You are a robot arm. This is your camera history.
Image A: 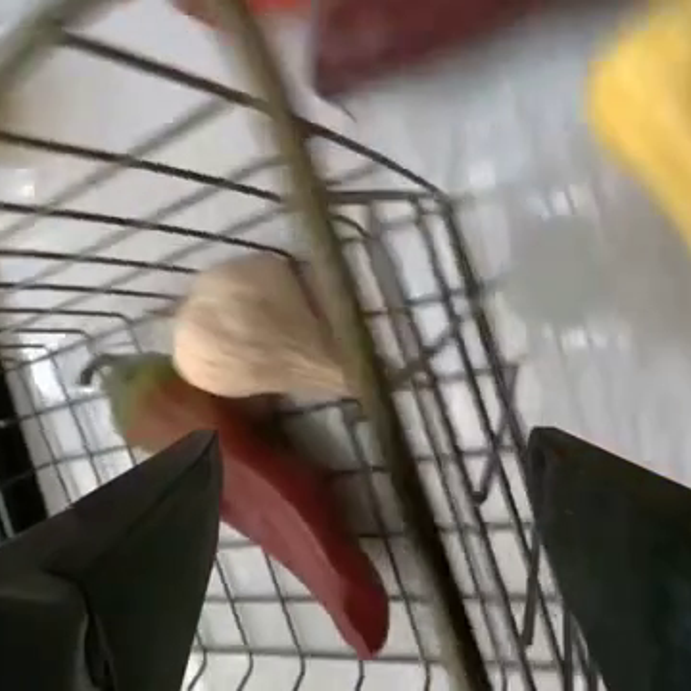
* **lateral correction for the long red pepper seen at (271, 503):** Left.
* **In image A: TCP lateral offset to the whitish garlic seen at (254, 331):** Left by 3 centimetres.
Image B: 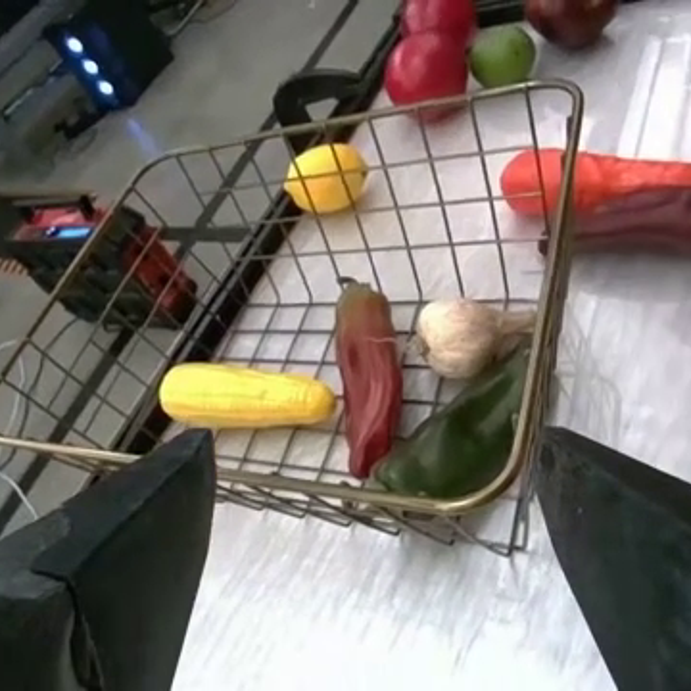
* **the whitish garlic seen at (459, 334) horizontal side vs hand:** Right.
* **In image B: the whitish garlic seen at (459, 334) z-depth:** 33 centimetres.
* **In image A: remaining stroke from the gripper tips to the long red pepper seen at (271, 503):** 7 centimetres.
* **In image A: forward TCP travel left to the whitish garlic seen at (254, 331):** 9 centimetres.
